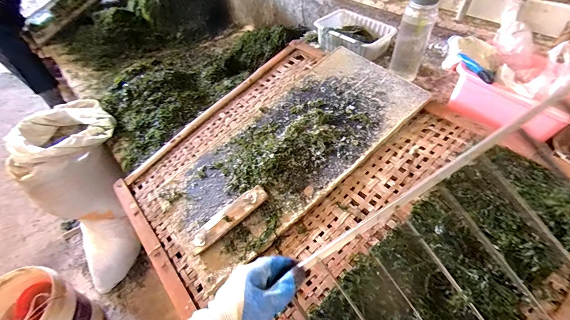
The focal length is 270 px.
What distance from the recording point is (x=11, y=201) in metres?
1.899

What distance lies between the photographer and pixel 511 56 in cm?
68.2

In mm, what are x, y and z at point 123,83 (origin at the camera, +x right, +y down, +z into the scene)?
(-715, -339, 1214)

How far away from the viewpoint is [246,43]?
4.475ft

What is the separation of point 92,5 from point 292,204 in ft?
6.857

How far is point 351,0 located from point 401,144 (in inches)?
26.47

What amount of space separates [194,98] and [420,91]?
2.824 feet

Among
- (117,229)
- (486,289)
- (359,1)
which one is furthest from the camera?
(117,229)

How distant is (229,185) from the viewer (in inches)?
28.58

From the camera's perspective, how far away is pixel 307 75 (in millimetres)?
871

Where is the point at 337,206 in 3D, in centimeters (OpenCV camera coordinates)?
(12.1, 10.9, 64.0)

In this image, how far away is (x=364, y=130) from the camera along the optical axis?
71.0 centimetres

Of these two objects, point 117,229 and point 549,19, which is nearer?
point 549,19

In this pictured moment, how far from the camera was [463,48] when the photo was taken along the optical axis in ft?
2.270

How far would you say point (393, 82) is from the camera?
0.764 metres

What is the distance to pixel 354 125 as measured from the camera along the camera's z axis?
2.382 ft

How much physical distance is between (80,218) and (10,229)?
3.332ft

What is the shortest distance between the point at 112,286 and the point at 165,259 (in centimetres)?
113.7

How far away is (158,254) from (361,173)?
543 mm

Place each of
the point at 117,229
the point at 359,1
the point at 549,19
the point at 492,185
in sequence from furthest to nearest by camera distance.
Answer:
the point at 117,229 > the point at 359,1 > the point at 549,19 > the point at 492,185

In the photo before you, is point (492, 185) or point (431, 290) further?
point (492, 185)

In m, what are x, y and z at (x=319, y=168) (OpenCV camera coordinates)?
(0.085, 0.021, 0.686)

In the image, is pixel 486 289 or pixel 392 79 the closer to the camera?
pixel 486 289
